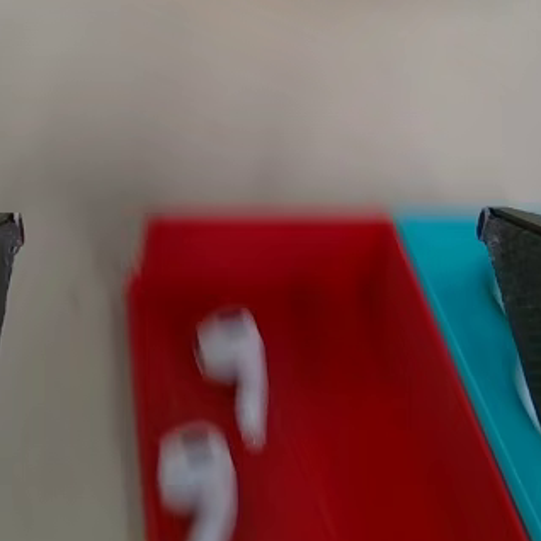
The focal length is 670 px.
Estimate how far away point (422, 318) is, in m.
0.189
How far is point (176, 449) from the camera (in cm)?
18.1
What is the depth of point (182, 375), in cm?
19.5
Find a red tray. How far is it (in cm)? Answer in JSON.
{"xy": [334, 507], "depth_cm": 17.5}
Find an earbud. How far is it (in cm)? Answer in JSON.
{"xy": [198, 478], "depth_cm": 17.7}
